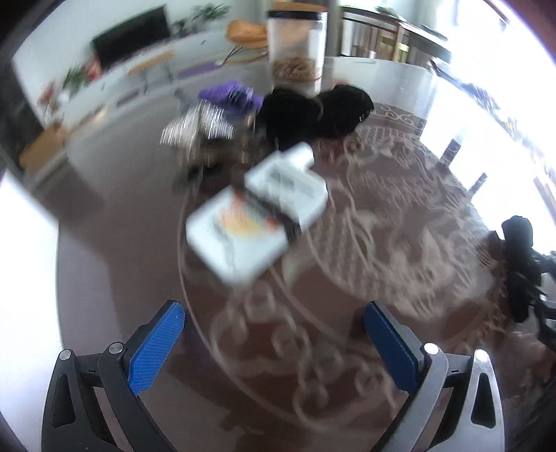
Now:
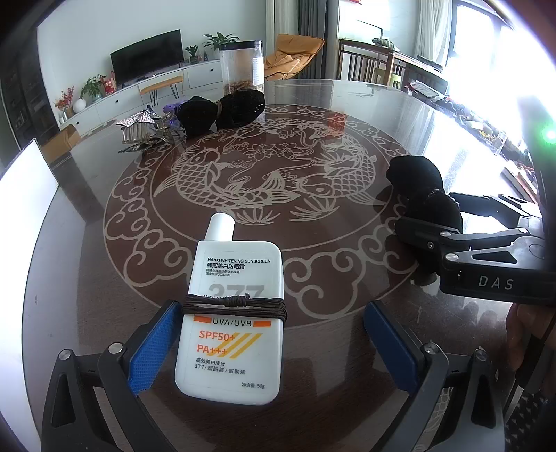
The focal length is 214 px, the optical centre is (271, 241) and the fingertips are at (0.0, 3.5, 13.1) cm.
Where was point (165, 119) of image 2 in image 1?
[241, 126]
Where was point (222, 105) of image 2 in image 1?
[324, 107]
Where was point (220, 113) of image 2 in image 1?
[321, 117]
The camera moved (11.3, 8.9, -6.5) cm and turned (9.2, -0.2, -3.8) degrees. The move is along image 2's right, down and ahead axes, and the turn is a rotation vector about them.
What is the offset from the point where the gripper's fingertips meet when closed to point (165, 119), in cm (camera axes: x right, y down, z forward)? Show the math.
Match in image 1: (241, 126)
Lens distortion: too large to triangulate
Depth by eye ≈ 20.6 cm
Right of the camera ≈ -12.9 cm
Down from the camera ≈ -14.8 cm
Offset = (right, down, depth) - fingertips = (-12.9, -14.8, 20.6) - (0.0, 3.5, 13.1) = (-12.9, -18.3, 7.5) cm
If I closed now, would that point be between the fingertips? no
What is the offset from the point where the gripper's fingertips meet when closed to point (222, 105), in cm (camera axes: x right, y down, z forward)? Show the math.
Match in image 1: (324, 107)
Lens distortion: too large to triangulate
Depth by eye ≈ 23.0 cm
Right of the camera ≈ -6.3 cm
Down from the camera ≈ -17.4 cm
Offset = (right, down, depth) - fingertips = (-6.3, -17.4, 23.0) - (0.0, 3.5, 13.1) = (-6.3, -20.9, 9.9) cm
If I closed now, would that point be between the fingertips? no
